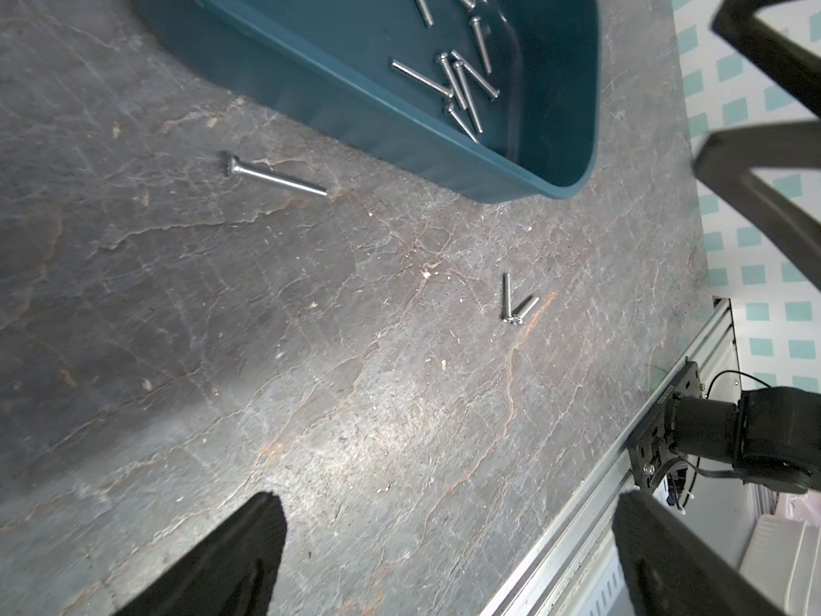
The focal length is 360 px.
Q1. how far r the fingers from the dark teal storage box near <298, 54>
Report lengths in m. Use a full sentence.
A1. The dark teal storage box near <298, 54> lies roughly 0.135 meters from the fingertips.

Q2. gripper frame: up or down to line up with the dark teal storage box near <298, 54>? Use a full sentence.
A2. For pointing at the dark teal storage box near <298, 54>, the required vertical shift in the gripper frame is up.

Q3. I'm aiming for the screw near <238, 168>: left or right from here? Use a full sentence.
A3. Aligning the TCP with the screw near <238, 168> requires a shift to the left.

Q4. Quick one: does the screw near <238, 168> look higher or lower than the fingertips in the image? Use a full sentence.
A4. The screw near <238, 168> is higher in the image.

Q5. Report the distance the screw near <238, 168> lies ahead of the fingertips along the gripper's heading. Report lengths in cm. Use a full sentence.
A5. The fingertips would come level with the screw near <238, 168> after a forward move of 10.1 centimeters.

